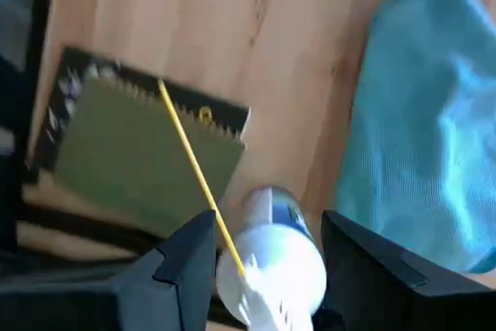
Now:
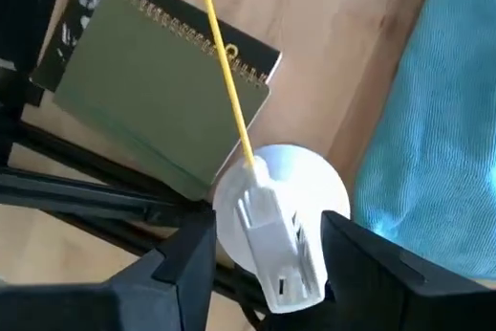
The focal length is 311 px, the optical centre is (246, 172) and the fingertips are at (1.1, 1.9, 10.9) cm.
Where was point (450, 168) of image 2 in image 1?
[410, 188]
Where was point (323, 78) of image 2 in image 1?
[291, 124]
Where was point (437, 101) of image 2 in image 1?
[389, 134]
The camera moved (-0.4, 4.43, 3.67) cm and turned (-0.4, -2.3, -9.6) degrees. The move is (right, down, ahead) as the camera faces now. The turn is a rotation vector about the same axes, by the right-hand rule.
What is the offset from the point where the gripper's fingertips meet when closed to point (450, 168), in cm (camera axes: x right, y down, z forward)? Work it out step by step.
In image 1: (410, 188)
Lens distortion: small
Corrected for the turn = (410, 188) rotated by (0.4, 2.3, 9.6) degrees = (421, 215)
Disparity in y = 215 - 168 = 47 px
Pixels from centre = 215 - 172 = 43 px
Depth = (focal length * move down - pixels from centre * move ahead) / disparity = (311 * 4.43 - 43 * 3.67) / 47 = (1377.73 - 157.81) / 47 = 1219.92 / 47 = 26.0 cm
Right of the camera = (x - centre x) * depth / focal length = (450 - 246) * 26.0 / 311 = 17.1 cm
Down from the camera = (y - centre y) * depth / focal length = (168 - 172) * 26.0 / 311 = -0.3 cm
Offset = (right, down, depth) - fingertips = (17.1, -0.3, 26.0) - (1.1, 1.9, 10.9) = (16.0, -2.2, 15.1) cm
Between the fingers? no
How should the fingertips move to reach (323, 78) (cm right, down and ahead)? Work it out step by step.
In image 1: (291, 124)
Lens distortion: small
Corrected for the turn = (291, 124) rotated by (0.4, 2.3, 9.6) degrees = (311, 131)
Disparity in y = 131 - 78 = 53 px
Pixels from centre = 131 - 172 = -41 px
Depth = (focal length * move down - pixels from centre * move ahead) / disparity = (311 * 4.43 - (-41) * 3.67) / 53 = (1377.73 - (-150.47)) / 53 = 1528.2 / 53 = 28.8 cm
Right of the camera = (x - centre x) * depth / focal length = (323 - 246) * 28.8 / 311 = 7.1 cm
Down from the camera = (y - centre y) * depth / focal length = (78 - 172) * 28.8 / 311 = -8.7 cm
Offset = (right, down, depth) - fingertips = (7.1, -8.7, 28.8) - (1.1, 1.9, 10.9) = (6.0, -10.6, 17.9) cm
Between the fingers? no
